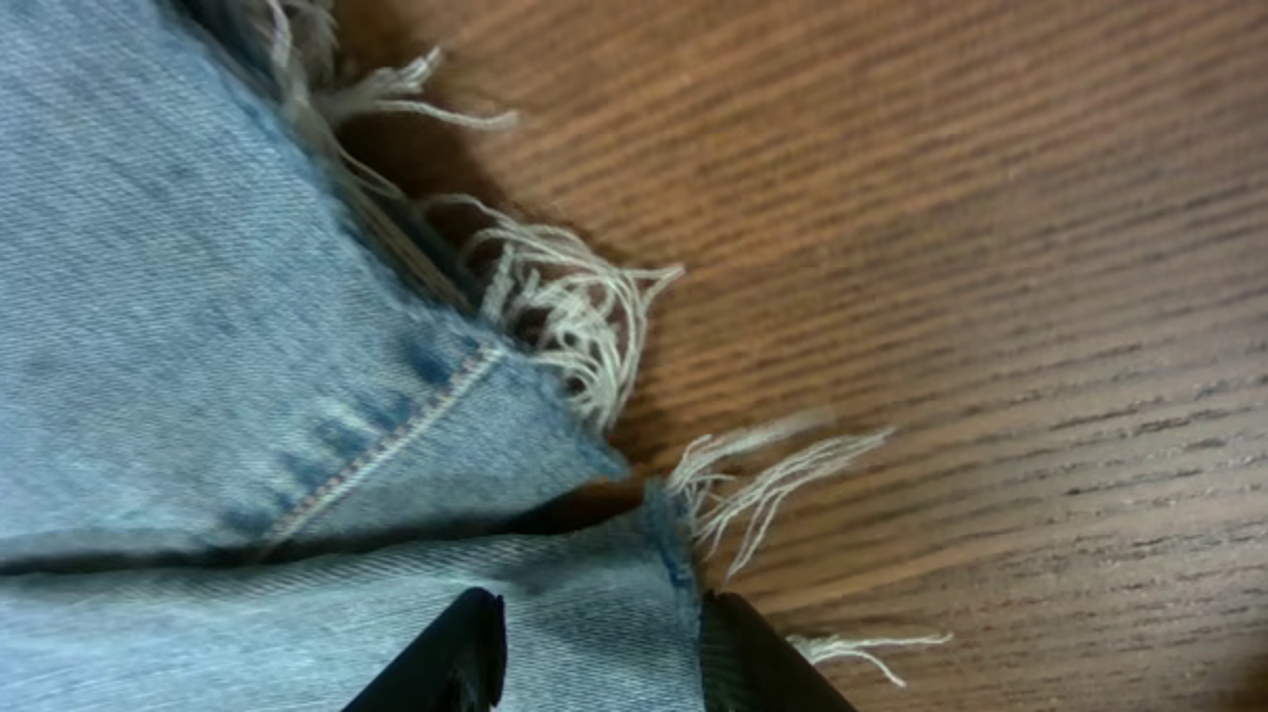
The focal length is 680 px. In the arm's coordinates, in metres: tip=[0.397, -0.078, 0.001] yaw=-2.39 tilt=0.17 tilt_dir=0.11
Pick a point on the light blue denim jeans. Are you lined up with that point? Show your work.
Light blue denim jeans: at (220, 404)
Spot straight below the gripper: (604, 605)
Gap right in the image ~ -0.053 m
Gap up in the image ~ 0.030 m
Image right, in the arm's axes = (cos(yaw), sin(yaw)) = (cos(-2.39), sin(-2.39)) = (-0.731, -0.683)
Image up, in the arm's axes = (-sin(yaw), cos(yaw)) = (0.683, -0.731)
Move = gap right * image right + gap up * image up = -0.053 * (-0.731, -0.683) + 0.030 * (0.683, -0.731) = (0.059, 0.014) m
Target = tip + move = (0.397, -0.078) + (0.059, 0.014) = (0.456, -0.064) m
Distance to move = sqrt(0.059**2 + 0.014**2) = 0.061 m
Lined up (within 0.02 m)? 0.061 >= 0.02, so no
